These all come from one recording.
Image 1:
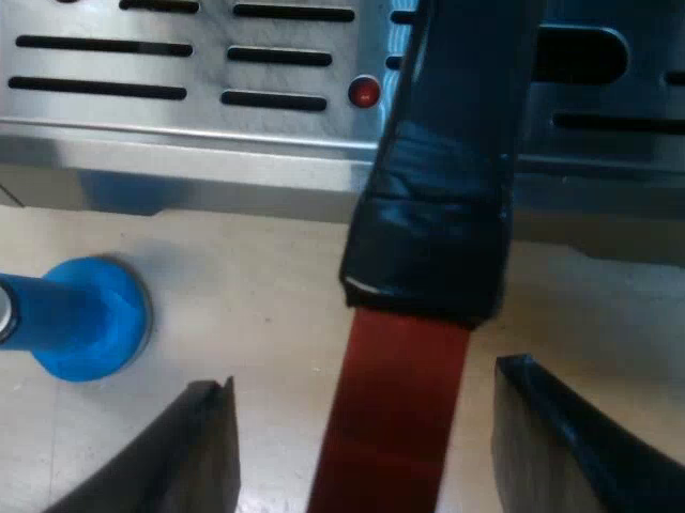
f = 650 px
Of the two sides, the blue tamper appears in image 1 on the left.
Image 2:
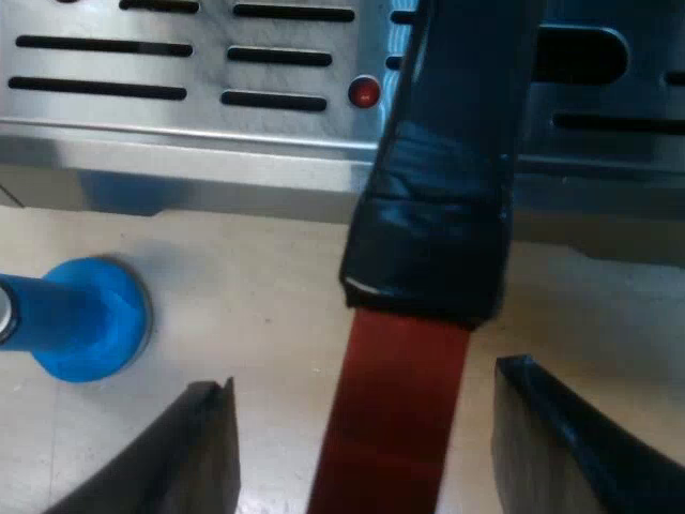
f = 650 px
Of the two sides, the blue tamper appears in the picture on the left.
